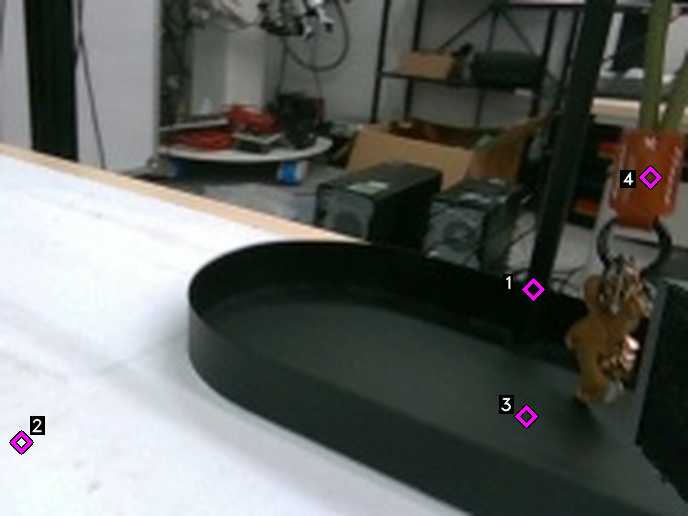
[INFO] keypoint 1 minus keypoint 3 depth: 0.059 meters
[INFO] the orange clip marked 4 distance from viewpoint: 0.281 meters
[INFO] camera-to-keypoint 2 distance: 0.252 meters
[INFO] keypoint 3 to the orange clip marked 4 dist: 0.115 meters
